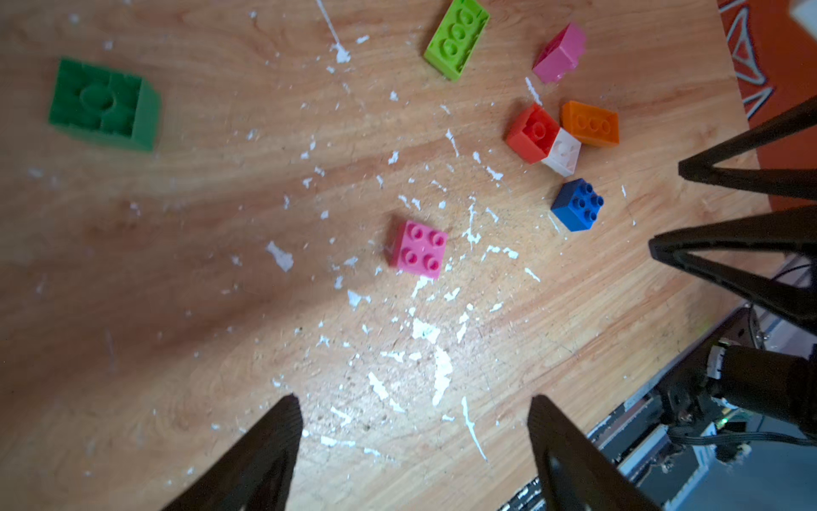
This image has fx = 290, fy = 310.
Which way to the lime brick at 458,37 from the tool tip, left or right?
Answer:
right
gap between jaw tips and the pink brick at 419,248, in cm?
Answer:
11.1
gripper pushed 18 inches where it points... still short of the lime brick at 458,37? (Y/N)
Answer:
N
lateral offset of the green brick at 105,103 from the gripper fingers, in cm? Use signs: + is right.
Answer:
-15.4
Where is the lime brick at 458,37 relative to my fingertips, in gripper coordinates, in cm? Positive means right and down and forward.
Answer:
(3.6, -12.5, 21.5)
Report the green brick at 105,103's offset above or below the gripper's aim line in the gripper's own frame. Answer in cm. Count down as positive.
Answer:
-8.3
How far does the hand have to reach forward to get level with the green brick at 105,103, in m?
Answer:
0.096
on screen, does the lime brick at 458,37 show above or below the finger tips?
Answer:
above
